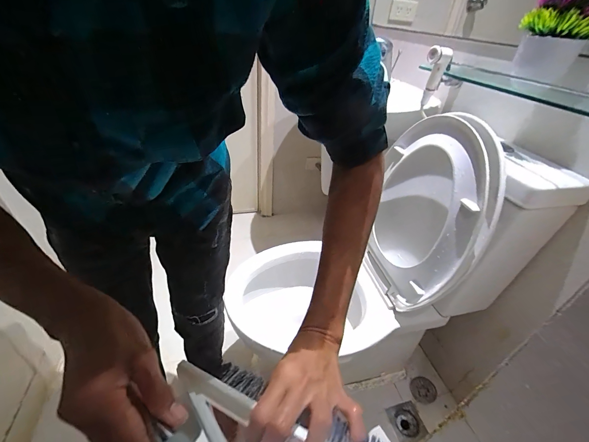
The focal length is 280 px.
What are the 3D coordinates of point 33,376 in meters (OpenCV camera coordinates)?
(-0.731, 0.436, 0.788)

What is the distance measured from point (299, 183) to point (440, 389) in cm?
109.5

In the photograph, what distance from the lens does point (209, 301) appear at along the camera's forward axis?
0.57m

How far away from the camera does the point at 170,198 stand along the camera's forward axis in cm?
42.8

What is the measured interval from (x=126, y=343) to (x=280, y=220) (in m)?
1.42

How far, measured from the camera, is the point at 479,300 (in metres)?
0.64

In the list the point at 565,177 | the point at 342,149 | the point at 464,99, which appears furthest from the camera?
the point at 464,99

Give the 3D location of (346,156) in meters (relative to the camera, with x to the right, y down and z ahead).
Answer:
(0.058, -0.072, 0.315)

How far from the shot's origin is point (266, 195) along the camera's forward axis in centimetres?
156.1

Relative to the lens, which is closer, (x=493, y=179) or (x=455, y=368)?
(x=493, y=179)

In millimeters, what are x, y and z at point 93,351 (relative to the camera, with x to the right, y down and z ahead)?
(-148, 96, 208)

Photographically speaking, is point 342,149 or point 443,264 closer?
point 342,149

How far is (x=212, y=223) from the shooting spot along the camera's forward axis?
490 mm

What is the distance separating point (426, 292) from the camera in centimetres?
61.2

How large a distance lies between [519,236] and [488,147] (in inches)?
6.75

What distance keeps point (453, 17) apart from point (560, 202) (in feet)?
3.66

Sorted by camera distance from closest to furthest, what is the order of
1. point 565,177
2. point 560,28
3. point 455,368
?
point 560,28
point 565,177
point 455,368

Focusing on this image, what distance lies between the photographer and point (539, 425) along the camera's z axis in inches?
14.93

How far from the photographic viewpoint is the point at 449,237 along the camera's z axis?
55.5 cm

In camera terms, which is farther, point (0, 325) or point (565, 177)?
point (0, 325)

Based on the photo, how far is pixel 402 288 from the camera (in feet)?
2.20

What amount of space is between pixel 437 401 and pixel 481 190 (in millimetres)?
755

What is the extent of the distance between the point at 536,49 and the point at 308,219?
1205 millimetres
